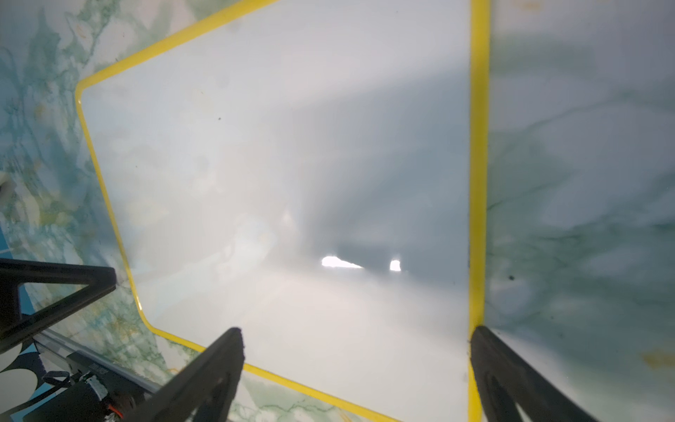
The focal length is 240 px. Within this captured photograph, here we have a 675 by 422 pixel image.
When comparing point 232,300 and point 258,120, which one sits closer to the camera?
point 258,120

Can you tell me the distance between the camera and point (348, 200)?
0.12m

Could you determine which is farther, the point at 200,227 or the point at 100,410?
the point at 100,410

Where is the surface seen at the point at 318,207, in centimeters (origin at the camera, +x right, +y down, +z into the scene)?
(-1.6, 0.0, 12.5)

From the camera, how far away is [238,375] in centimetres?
9.3

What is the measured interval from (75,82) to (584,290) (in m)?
0.34

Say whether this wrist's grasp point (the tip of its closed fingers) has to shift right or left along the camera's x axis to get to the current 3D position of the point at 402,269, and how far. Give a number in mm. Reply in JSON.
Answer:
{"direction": "right", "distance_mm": 26}

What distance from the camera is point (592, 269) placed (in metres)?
0.09

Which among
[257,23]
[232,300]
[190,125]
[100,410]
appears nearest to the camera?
[257,23]

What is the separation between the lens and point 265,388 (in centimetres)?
17.9

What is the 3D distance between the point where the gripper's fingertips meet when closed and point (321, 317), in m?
0.05

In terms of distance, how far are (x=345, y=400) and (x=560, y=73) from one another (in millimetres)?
185

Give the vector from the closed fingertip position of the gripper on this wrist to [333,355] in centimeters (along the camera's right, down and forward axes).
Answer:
(-0.9, 3.4, 4.9)

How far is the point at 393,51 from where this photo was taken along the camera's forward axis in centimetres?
9.5

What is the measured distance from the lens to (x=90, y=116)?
0.627ft

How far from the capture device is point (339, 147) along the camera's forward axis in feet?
0.37

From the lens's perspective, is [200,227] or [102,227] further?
[102,227]

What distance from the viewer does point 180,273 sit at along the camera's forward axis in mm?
189

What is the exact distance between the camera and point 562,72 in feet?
0.26

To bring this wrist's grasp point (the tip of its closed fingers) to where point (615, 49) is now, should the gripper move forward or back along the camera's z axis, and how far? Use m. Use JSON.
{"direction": "back", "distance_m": 0.023}

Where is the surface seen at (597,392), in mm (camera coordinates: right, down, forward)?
(98, 69, 93)

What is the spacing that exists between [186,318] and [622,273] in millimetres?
270

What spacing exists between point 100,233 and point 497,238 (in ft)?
1.07

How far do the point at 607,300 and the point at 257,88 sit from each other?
0.568 feet

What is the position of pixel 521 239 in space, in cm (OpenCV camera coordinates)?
(6.8, 1.2, 9.2)

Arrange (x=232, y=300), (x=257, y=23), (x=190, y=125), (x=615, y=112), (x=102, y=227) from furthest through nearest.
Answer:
(x=102, y=227)
(x=232, y=300)
(x=190, y=125)
(x=257, y=23)
(x=615, y=112)

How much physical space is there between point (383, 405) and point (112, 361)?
13.97 inches
